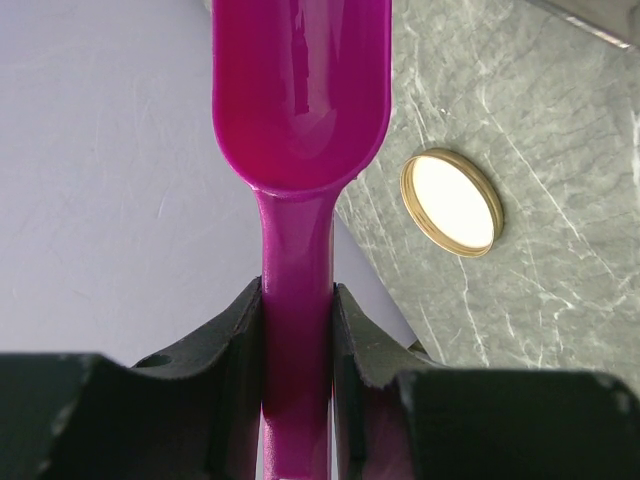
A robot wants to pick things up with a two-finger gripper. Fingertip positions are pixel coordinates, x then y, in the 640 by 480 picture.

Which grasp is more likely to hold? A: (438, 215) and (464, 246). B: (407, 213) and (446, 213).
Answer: B

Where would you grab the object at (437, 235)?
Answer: [[472, 227], [500, 261]]

